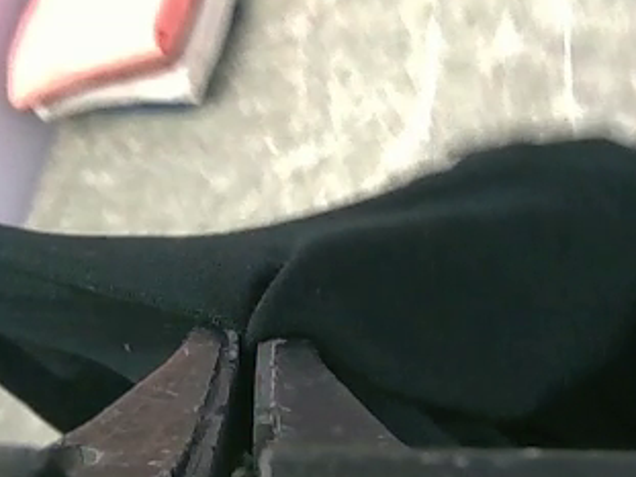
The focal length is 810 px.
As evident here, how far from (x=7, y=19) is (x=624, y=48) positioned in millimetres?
678

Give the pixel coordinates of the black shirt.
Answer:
[536, 273]

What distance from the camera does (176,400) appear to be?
0.092 meters

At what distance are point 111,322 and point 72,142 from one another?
0.752 meters

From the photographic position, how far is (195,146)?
0.760 meters

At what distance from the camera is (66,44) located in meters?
0.786

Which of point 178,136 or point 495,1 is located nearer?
point 495,1

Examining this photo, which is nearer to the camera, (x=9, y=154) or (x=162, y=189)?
(x=162, y=189)

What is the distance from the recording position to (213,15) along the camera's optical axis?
75.6cm

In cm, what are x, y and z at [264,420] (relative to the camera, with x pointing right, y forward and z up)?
(-0.6, 8.6, -1.9)

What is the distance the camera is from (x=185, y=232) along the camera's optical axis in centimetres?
72.7

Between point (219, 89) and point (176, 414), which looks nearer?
point (176, 414)

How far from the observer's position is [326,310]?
0.143 meters

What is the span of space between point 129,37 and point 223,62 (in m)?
0.102

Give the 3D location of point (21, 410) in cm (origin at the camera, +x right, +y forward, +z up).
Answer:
(-28.9, 77.8, -16.7)

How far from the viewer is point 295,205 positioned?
66.3 centimetres

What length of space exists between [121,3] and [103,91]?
9.4 cm

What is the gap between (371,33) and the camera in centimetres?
68.2
